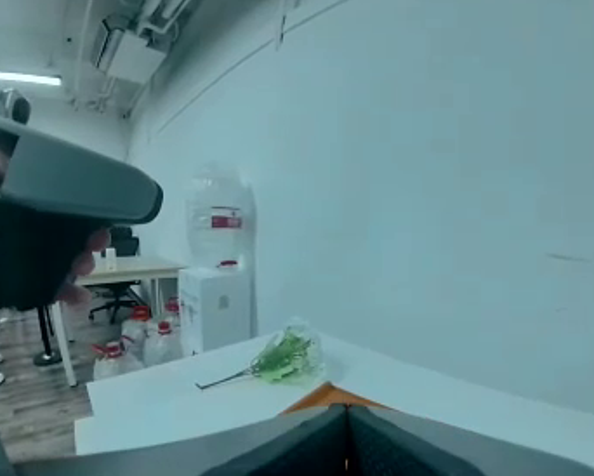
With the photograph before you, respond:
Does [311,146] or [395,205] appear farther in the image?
[311,146]

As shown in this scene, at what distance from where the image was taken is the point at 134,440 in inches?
11.64

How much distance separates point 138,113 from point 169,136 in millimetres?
1967

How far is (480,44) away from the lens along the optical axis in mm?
604

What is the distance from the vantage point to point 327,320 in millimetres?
992

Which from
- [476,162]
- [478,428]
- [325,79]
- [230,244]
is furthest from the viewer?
[230,244]

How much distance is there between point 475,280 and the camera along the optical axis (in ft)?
1.981

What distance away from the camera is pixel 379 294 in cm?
82.8

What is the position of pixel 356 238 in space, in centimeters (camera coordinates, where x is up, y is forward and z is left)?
(-0.1, 90.6, -20.9)

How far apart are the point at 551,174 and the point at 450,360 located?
1.934 ft

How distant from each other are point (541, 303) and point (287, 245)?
96.0 cm

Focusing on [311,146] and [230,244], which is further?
[230,244]

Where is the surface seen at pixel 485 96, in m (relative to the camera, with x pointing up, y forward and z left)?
(0.430, 0.601, -0.515)

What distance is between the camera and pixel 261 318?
1.306m

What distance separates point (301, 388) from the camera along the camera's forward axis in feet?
1.519

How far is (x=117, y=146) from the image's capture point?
4.251m

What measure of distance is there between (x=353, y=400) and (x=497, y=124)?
0.771 m

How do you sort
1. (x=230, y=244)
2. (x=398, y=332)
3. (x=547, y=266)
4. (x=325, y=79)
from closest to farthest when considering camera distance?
(x=547, y=266) < (x=398, y=332) < (x=325, y=79) < (x=230, y=244)

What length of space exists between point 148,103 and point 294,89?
10.268ft

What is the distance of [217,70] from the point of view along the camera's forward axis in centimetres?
181.9

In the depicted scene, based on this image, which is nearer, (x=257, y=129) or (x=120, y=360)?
(x=120, y=360)

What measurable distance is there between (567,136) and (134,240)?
4.008 metres

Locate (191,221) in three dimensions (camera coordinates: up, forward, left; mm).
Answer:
(86, 1275, 509)
